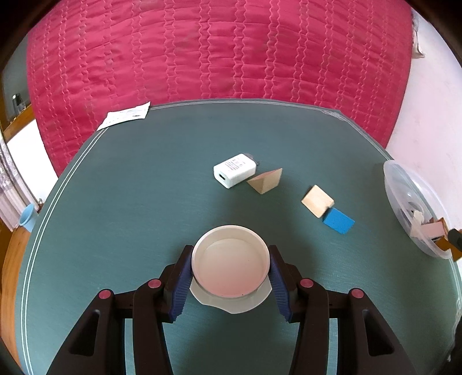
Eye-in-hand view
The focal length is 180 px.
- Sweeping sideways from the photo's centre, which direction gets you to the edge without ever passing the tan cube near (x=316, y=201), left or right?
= left
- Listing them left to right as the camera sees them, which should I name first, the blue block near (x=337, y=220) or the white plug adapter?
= the white plug adapter
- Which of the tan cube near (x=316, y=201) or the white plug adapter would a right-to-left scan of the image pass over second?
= the white plug adapter
